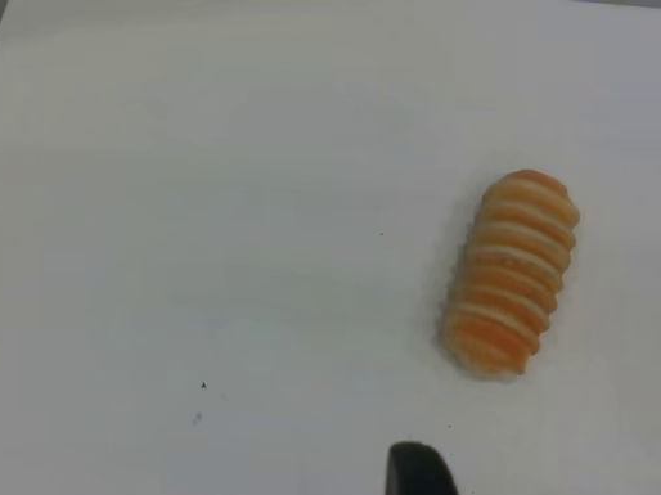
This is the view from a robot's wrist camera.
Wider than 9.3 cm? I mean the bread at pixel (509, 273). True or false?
false
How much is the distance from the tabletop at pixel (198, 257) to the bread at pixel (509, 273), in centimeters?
Just about 20.2 cm.
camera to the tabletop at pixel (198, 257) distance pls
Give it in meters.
About 0.538 m from the camera.
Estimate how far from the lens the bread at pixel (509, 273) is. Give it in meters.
Approximately 0.479 m.
